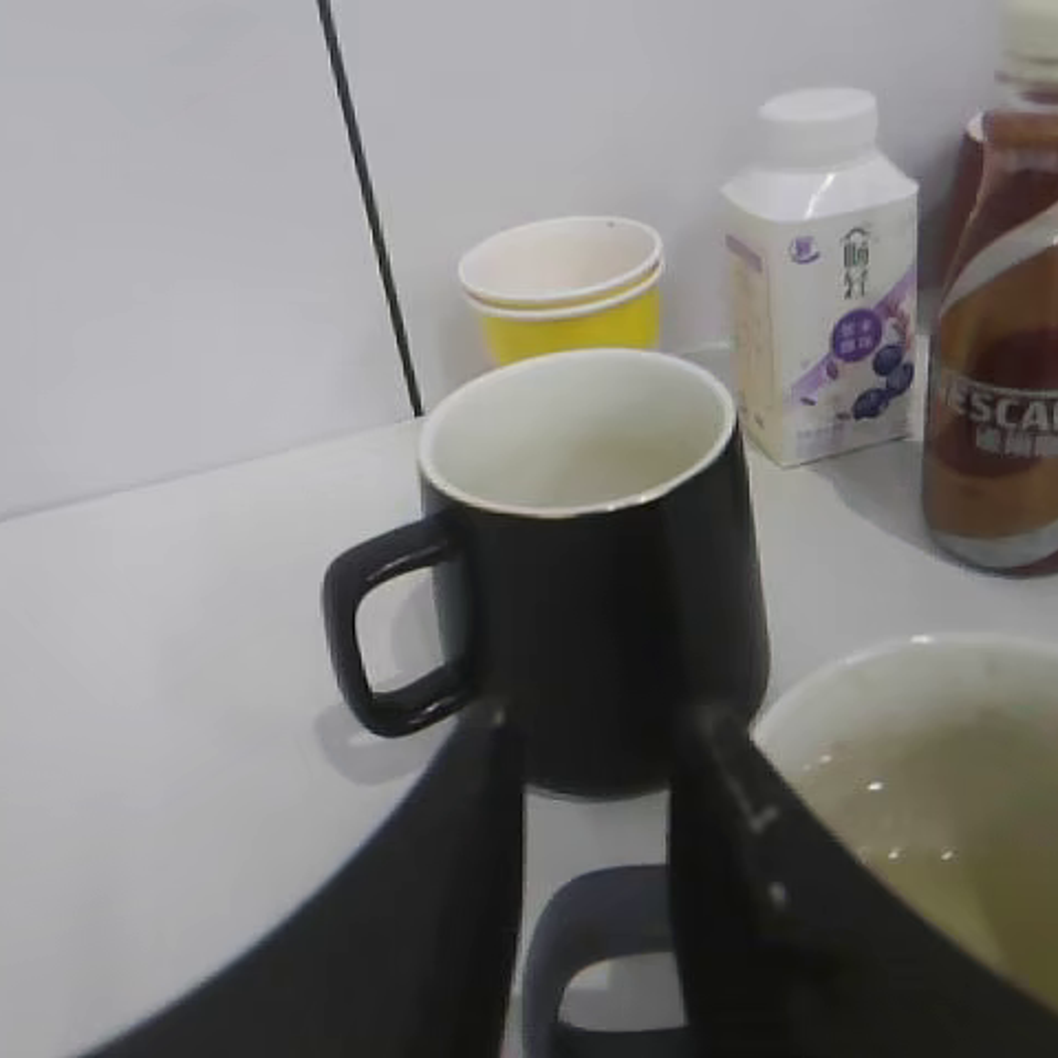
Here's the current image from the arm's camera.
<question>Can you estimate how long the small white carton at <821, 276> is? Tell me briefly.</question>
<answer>About 5.1 inches, I think.</answer>
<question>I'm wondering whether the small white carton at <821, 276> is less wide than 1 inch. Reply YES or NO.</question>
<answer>NO</answer>
